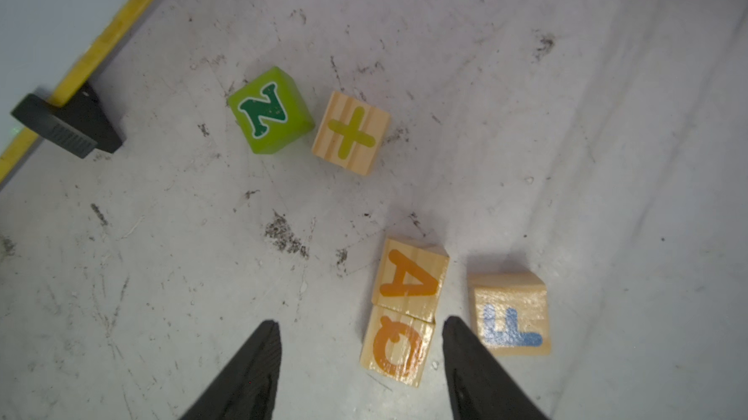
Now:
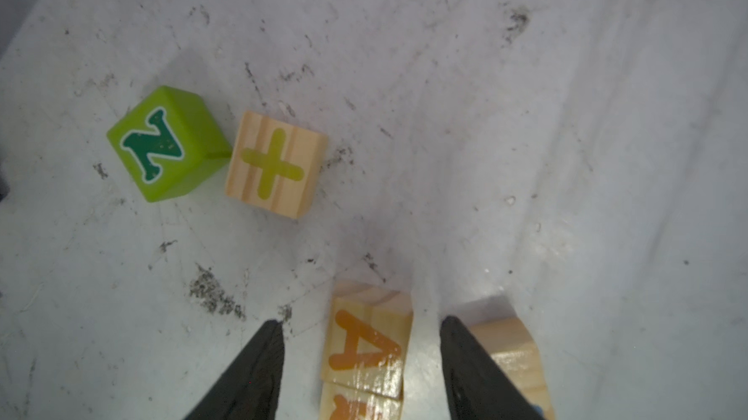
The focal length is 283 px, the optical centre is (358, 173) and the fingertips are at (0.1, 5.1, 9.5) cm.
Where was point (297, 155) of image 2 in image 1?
[372, 128]
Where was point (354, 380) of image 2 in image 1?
[398, 306]
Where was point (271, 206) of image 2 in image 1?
[347, 165]
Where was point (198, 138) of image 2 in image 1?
[297, 108]
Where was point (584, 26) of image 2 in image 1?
[596, 52]
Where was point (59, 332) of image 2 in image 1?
[151, 258]
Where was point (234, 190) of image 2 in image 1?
[319, 150]
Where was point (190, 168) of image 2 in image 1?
[289, 130]
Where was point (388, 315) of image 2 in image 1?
[430, 256]
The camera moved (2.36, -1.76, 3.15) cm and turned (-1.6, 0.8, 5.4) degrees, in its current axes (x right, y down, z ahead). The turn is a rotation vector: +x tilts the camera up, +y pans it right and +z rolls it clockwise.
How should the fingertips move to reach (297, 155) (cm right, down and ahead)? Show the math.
In image 1: (372, 128)
Lens distortion: small
With the camera's turn undone = (372, 128) rotated by (1.6, -0.8, -5.4) degrees = (363, 119)
Parallax in x = 363 − 297 = 66 px
Pixels from centre = 363 − 358 = 5 px
Depth = (focal length × move right − pixels from centre × move ahead) / parallax = (283 × 2.36 − 5 × 3.15) / 66 = (667.88 − 15.75) / 66 = 652.13 / 66 = 9.9 cm
Right of the camera = (x − centre x) × depth / focal length = (297 − 358) × 9.9 / 283 = -2.1 cm
Down from the camera = (y − centre y) × depth / focal length = (155 − 173) × 9.9 / 283 = -0.6 cm
From the fingertips = (right, down, depth) − fingertips = (-2.1, -0.6, 9.9) − (0.1, 5.1, 9.5) = (-2.2, -5.7, 0.4) cm
Would closing now pinch that exact spot? no
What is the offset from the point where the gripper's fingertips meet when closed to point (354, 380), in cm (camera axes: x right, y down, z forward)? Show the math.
In image 1: (398, 306)
Lens distortion: small
With the camera's turn undone = (398, 306) rotated by (1.6, -0.8, -5.4) degrees = (405, 292)
Parallax in y = 292 − 380 = -88 px
Pixels from centre = 292 − 173 = 119 px
Depth = (focal length × move down − pixels from centre × move ahead) / parallax = (283 × (-1.76) − 119 × 3.15) / (-88) = (-498.08 − 374.85) / (-88) = -872.93 / (-88) = 9.9 cm
Right of the camera ≈ -0.1 cm
Down from the camera ≈ 6.8 cm
From the fingertips = (right, down, depth) − fingertips = (-0.1, 6.8, 9.9) − (0.1, 5.1, 9.5) = (-0.2, 1.7, 0.4) cm
Would closing now pinch that exact spot? maybe
